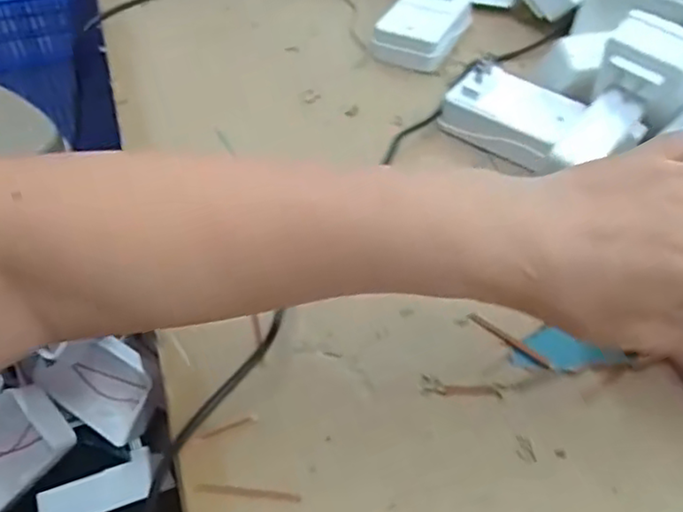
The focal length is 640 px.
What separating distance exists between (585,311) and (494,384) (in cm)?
9.2

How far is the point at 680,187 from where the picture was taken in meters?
0.25

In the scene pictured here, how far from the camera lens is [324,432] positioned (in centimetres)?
30.4

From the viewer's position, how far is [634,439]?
30.5 cm

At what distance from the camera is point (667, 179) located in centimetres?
25.7

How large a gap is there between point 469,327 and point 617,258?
12.0cm

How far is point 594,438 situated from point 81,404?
13.40 inches

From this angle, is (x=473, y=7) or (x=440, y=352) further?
(x=473, y=7)

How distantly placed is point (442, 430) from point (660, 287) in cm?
12.2

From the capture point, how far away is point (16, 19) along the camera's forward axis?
1.56 m

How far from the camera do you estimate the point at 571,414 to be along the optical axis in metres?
0.31

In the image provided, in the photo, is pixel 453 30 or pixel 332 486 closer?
pixel 332 486

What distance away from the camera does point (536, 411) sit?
0.31 meters

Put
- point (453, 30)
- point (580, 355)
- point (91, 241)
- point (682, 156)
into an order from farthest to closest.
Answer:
point (453, 30) → point (580, 355) → point (682, 156) → point (91, 241)

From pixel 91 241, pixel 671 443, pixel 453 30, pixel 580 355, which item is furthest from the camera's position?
pixel 453 30

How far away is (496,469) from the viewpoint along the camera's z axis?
29.5cm

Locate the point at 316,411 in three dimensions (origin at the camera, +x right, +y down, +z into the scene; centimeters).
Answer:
(-1.2, 7.6, 31.1)

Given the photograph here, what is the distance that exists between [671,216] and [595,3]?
327mm

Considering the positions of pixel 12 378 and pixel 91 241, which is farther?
pixel 12 378

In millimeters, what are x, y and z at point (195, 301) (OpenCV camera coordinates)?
(-58, 18, 256)

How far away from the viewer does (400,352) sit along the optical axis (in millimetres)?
334

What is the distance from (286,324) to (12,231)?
15.1cm

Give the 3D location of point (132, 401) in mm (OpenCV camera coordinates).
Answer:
(-151, 104, 459)
